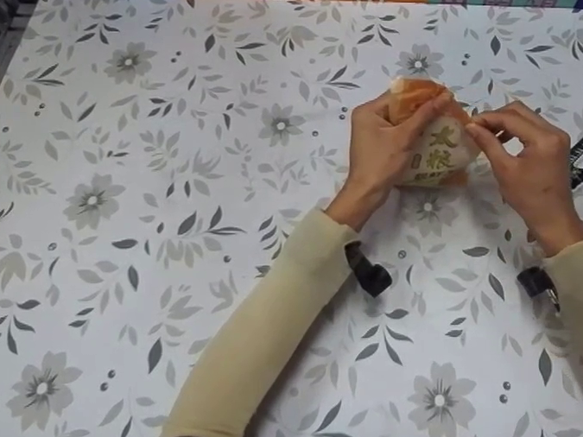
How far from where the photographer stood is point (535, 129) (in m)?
0.407

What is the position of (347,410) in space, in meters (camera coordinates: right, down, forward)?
(0.059, 0.197, 0.465)

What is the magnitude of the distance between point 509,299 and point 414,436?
0.183m

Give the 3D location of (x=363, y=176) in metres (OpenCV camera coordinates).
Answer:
(0.070, -0.040, 0.437)

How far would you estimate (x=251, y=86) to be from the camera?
648 millimetres

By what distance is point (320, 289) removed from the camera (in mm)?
431

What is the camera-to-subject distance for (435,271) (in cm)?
51.4

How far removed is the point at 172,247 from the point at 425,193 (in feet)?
1.035

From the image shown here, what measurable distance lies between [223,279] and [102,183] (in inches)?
8.31

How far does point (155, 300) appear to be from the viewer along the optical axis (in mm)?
535

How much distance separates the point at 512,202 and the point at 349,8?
418mm

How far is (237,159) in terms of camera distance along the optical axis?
0.601m

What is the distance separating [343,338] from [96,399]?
26.7cm

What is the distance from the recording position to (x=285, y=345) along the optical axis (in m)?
0.423

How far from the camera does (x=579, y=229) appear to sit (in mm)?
413

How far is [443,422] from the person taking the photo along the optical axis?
17.80 inches

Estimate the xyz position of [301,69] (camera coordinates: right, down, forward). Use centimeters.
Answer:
(1.4, -21.2, 65.0)
